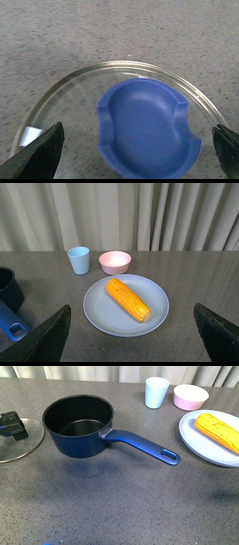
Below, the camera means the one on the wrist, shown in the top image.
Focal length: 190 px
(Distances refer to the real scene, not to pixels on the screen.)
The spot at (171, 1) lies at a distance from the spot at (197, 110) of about 192 millimeters.
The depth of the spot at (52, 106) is 154 millimeters.
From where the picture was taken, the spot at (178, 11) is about 269 millimeters away.
